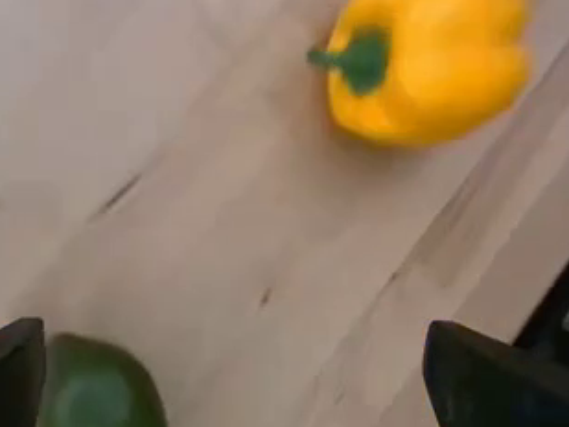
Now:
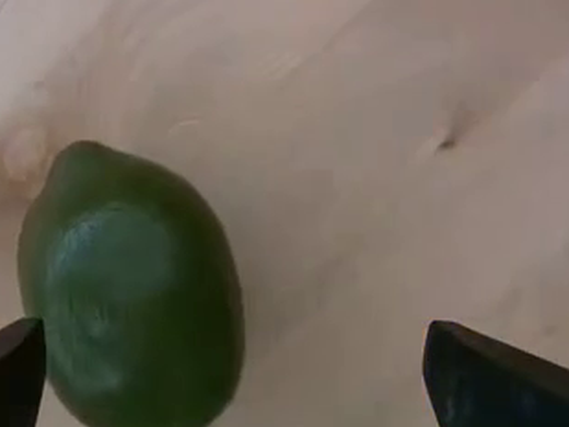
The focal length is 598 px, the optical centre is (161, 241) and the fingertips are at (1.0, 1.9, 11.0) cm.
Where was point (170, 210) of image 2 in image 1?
[123, 370]
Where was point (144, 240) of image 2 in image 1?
[111, 390]
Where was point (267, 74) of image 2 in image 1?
[160, 274]
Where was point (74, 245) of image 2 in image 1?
[73, 396]
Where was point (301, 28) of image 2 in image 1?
[175, 246]
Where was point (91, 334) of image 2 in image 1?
out of view
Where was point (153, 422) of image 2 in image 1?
out of view
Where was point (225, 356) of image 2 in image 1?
out of view
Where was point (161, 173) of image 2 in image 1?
[113, 348]
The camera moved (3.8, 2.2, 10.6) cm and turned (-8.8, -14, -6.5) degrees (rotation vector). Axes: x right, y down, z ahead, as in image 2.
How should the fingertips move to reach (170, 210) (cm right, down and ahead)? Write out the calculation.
In image 1: (123, 370)
Lens distortion: small
Without the rotation = (123, 370) rotated by (8.8, 14, 6.5) degrees = (260, 280)
Shift in x = 260 − 170 = 90 px
Pixels from centre = 260 − 161 = 99 px
Depth = (focal length × move right − pixels from centre × move ahead) ÷ shift = (598 × 3.8 − 99 × 10.6) ÷ 90 = (2272.4 − 1049.4) ÷ 90 = 1223 ÷ 90 = 13.6 cm
Right of the camera = (x − centre x) × depth ÷ focal length = (170 − 161) × 13.6 ÷ 598 = 0.2 cm
Down from the camera = (y − centre y) × depth ÷ focal length = (210 − 241) × 13.6 ÷ 598 = -0.7 cm
From the fingertips = (right, down, depth) − fingertips = (0.2, -0.7, 13.6) − (1.0, 1.9, 11.0) = (-0.8, -2.6, 2.6) cm
Between the fingers? no
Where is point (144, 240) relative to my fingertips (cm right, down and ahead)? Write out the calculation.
In image 1: (111, 390)
Lens distortion: small
Without the rotation = (111, 390) rotated by (8.8, 14, 6.5) degrees = (246, 298)
Shift in x = 246 − 144 = 102 px
Pixels from centre = 246 − 161 = 85 px
Depth = (focal length × move right − pixels from centre × move ahead) ÷ shift = (598 × 3.8 − 85 × 10.6) ÷ 102 = (2272.4 − 901) ÷ 102 = 1371.4 ÷ 102 = 13.4 cm
Right of the camera = (x − centre x) × depth ÷ focal length = (144 − 161) × 13.4 ÷ 598 = -0.4 cm
Down from the camera = (y − centre y) × depth ÷ focal length = (240 − 241) × 13.4 ÷ 598 = 0.0 cm
From the fingertips = (right, down, depth) − fingertips = (-0.4, 0.0, 13.4) − (1.0, 1.9, 11.0) = (-1.4, -1.9, 2.4) cm
Between the fingers? no
